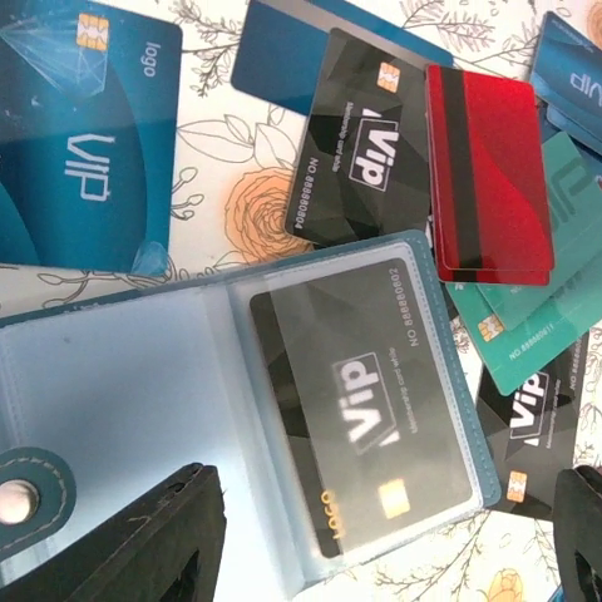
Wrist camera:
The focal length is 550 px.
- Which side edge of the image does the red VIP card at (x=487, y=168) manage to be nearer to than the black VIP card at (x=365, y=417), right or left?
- right
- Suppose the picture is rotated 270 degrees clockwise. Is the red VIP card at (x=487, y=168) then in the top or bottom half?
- top
